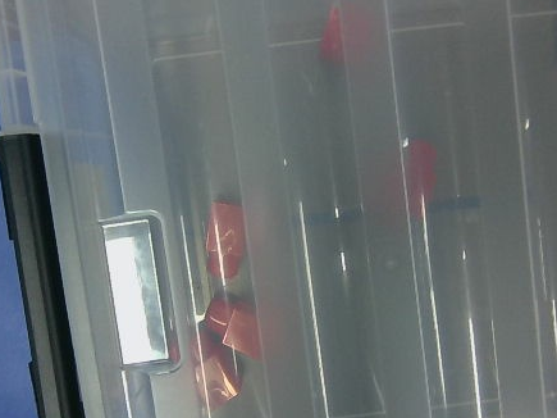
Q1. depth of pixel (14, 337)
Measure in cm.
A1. 47.3

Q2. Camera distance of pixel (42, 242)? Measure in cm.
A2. 28.8

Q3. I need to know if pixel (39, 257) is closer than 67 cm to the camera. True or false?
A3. True

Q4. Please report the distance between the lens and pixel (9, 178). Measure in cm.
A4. 28.6

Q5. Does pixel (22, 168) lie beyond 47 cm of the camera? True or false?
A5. False

